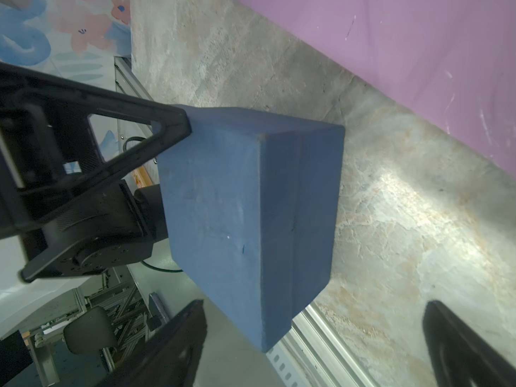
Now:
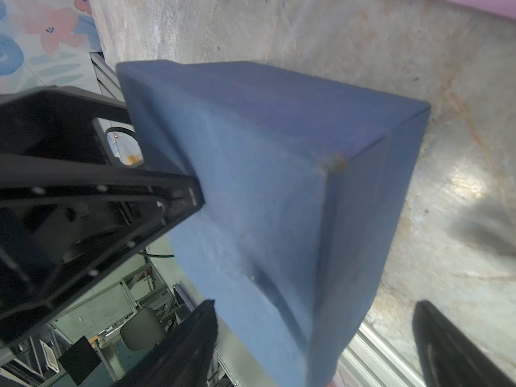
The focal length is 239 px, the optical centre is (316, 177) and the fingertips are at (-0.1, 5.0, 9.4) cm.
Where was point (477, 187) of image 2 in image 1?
[477, 279]
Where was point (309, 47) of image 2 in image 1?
[355, 137]
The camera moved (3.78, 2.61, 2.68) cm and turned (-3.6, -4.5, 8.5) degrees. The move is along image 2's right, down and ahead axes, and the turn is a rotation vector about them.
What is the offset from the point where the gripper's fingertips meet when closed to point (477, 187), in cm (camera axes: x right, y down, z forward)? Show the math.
Match in image 1: (477, 279)
Lens distortion: small, but non-square pixels can throw off triangulation
Depth by eye ≈ 10.0 cm
Right of the camera = (x − centre x) × depth / focal length = (477 − 316) × 10.0 / 239 = 6.7 cm
Down from the camera = (y − centre y) × depth / focal length = (187 − 177) × 10.0 / 239 = 0.4 cm
From the fingertips = (right, down, depth) − fingertips = (6.7, 0.4, 10.0) − (-0.1, 5.0, 9.4) = (6.8, -4.6, 0.6) cm
Would closing now pinch that exact spot? no
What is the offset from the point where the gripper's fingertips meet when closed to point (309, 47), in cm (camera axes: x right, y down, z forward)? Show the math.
Match in image 1: (355, 137)
Lens distortion: small, but non-square pixels can throw off triangulation
Depth by eye ≈ 13.0 cm
Right of the camera ≈ -0.4 cm
Down from the camera ≈ -6.7 cm
From the fingertips = (right, down, depth) − fingertips = (-0.4, -6.7, 13.0) − (-0.1, 5.0, 9.4) = (-0.3, -11.7, 3.6) cm
Would closing now pinch that exact spot? no
